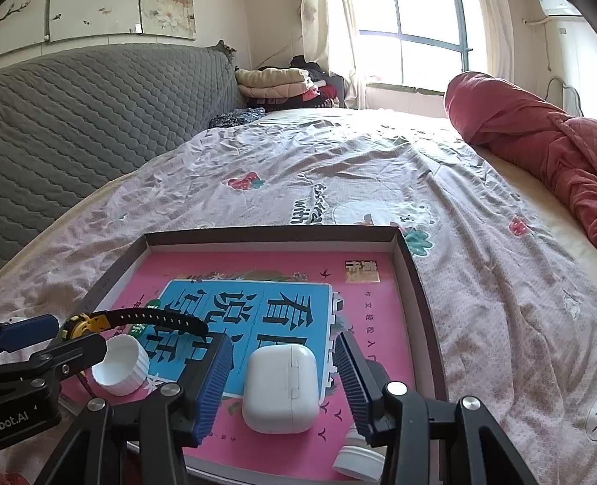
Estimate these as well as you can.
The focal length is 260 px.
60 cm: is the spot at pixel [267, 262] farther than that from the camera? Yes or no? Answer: No
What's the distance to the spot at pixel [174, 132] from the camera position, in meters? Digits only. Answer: 0.982
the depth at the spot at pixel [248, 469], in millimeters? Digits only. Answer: 101
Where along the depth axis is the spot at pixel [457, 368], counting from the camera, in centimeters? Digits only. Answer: 14.1
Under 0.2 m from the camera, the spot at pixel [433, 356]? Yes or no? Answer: Yes
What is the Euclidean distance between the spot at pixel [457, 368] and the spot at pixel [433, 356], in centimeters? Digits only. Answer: 3.7
